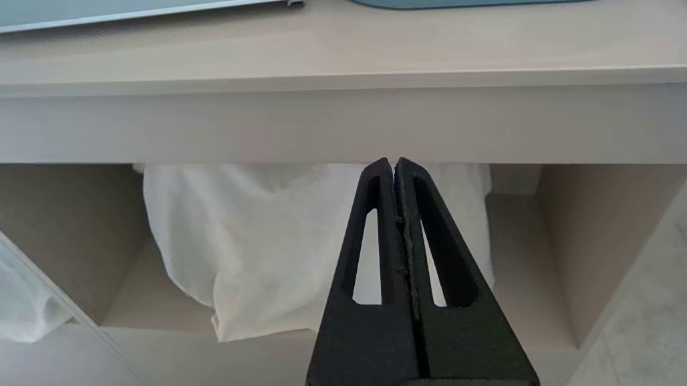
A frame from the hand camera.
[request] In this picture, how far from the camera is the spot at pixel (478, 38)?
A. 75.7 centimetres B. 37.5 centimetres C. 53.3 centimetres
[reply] B
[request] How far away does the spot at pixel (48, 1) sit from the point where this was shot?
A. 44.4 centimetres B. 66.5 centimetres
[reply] A
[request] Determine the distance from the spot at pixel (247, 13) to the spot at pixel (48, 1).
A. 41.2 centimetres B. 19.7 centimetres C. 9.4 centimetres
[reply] B
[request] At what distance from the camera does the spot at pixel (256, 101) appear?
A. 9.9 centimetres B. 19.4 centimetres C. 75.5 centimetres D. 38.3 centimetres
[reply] D
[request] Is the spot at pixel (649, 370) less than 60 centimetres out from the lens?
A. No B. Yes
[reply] A
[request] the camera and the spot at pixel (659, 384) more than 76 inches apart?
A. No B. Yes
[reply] A
